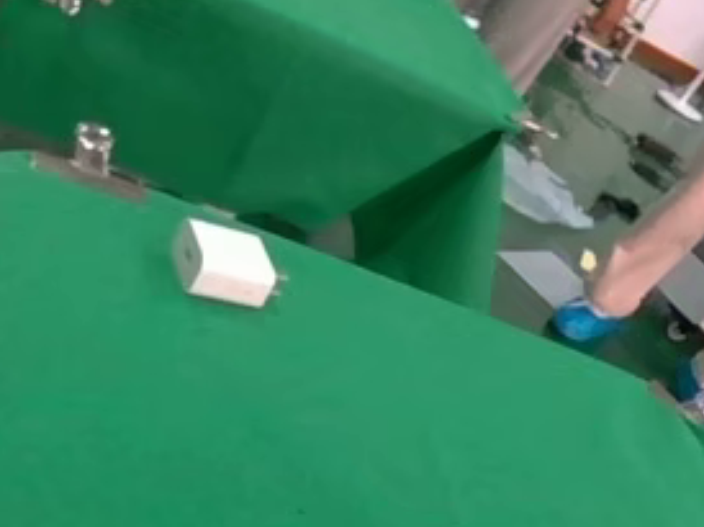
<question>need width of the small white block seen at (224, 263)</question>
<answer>0.06 m.</answer>
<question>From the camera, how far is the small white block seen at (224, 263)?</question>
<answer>0.61 m.</answer>
